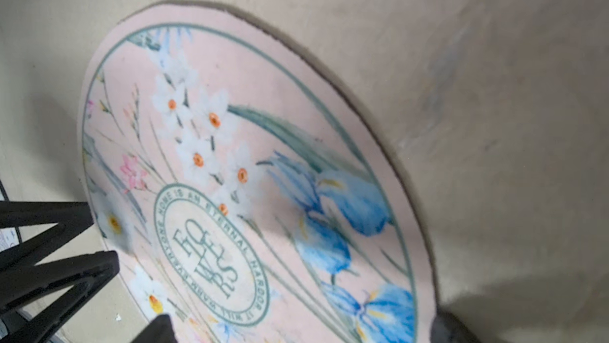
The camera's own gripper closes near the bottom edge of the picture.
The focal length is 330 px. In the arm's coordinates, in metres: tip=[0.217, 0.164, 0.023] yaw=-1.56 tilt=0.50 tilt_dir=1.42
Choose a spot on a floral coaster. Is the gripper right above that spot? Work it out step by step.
Floral coaster: at (249, 202)
Spot straight below the gripper: (333, 292)
Offset right in the picture ≈ -0.034 m
Offset up in the picture ≈ 0.022 m
Picture right, in the arm's axes = (cos(yaw), sin(yaw)) = (cos(-1.56), sin(-1.56)) = (0.011, -1.000)
Picture up, in the arm's axes = (-sin(yaw), cos(yaw)) = (1.000, 0.011)
Move = offset right × picture right + offset up × picture up = -0.034 × (0.011, -1.000) + 0.022 × (1.000, 0.011) = (0.022, 0.034) m
Goal = tip + move = (0.217, 0.164) + (0.022, 0.034) = (0.239, 0.198) m
Length of the move = √(0.022² + 0.034²) = 0.040 m
Lined up (within 0.02 m)? 0.040 ≥ 0.02, so no
